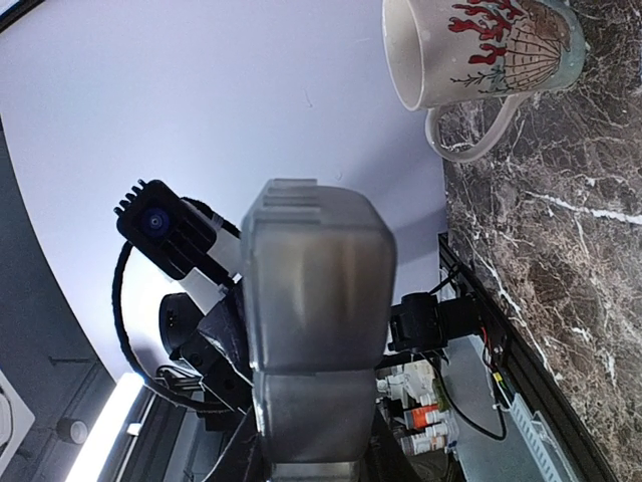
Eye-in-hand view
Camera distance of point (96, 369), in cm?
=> 232.6
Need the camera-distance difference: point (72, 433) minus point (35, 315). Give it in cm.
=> -38.5
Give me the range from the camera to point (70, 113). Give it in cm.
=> 56.9
